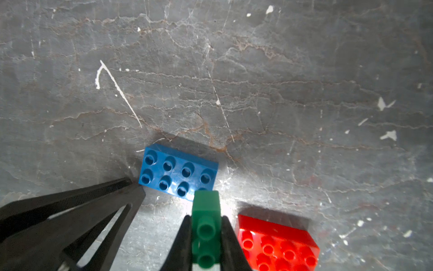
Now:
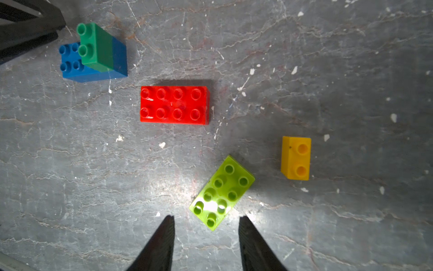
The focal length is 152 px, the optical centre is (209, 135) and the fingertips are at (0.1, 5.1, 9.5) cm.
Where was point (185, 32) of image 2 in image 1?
[290, 163]
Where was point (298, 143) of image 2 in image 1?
out of view
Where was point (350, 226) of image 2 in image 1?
out of view
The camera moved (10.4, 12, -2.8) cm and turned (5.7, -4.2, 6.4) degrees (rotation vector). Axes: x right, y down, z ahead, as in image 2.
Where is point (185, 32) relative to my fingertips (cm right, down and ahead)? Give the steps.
In image 1: (290, 163)
Lens distortion: small
With the camera's turn undone = (290, 163) rotated by (-5.7, 4.2, -6.4) degrees = (311, 170)
Parallax in y = 170 − 32 = 138 px
Pixels from centre = 170 − 135 = 35 px
Depth = (focal length × move down − pixels from centre × move ahead) ÷ parallax = (152 × 12 − 35 × (-2.8)) ÷ 138 = (1824 − (-98)) ÷ 138 = 1922 ÷ 138 = 13.9 cm
Right of the camera ≈ -2.2 cm
Down from the camera ≈ -8.8 cm
From the fingertips = (right, down, depth) − fingertips = (-2.2, -8.8, 13.9) − (0.1, 5.1, 9.5) = (-2.3, -13.9, 4.4) cm
Between the fingers? no
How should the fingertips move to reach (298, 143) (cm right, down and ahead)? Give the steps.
In image 1: out of view, so can't triangulate
Depth by eye ≈ 11.5 cm
Right of the camera = (x − centre x) × depth ÷ focal length = (298 − 209) × 11.5 ÷ 152 = 6.7 cm
Down from the camera = (y − centre y) × depth ÷ focal length = (143 − 135) × 11.5 ÷ 152 = 0.6 cm
From the fingertips = (right, down, depth) − fingertips = (6.7, 0.6, 11.5) − (0.1, 5.1, 9.5) = (6.6, -4.5, 2.0) cm
Between the fingers? no
